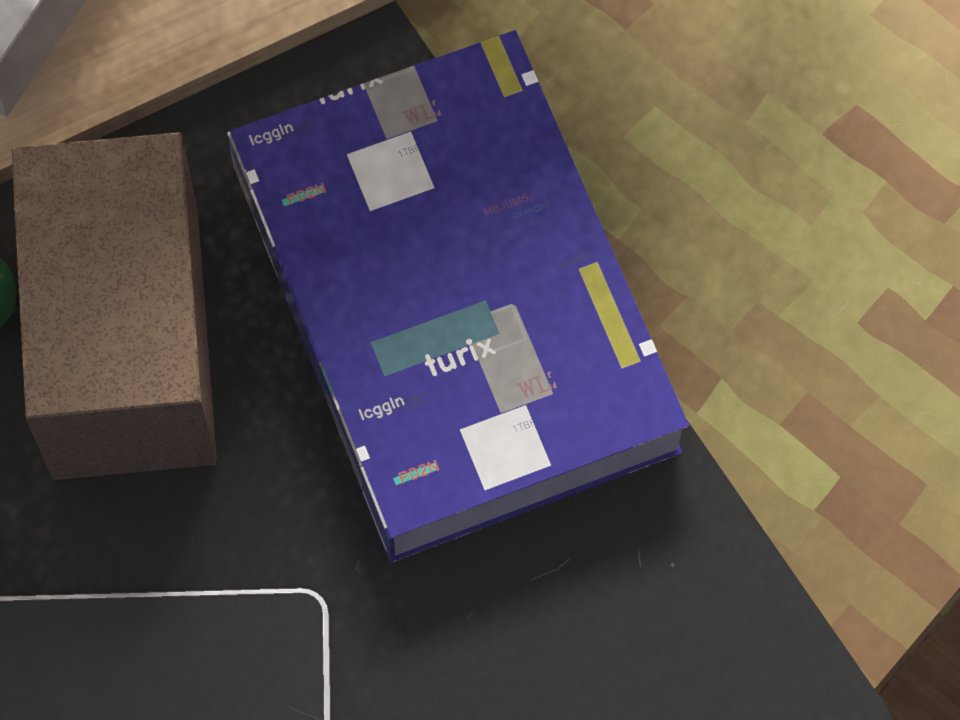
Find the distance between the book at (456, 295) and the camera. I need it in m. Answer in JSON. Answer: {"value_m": 1.144}
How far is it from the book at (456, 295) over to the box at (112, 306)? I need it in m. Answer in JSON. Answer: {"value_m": 0.137}
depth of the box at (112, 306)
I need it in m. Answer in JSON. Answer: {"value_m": 1.094}
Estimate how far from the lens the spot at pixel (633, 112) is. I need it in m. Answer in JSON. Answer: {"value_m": 1.210}
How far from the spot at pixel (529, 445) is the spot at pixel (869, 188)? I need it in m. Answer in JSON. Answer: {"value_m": 0.190}
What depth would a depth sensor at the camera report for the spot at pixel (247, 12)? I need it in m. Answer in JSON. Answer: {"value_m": 1.209}
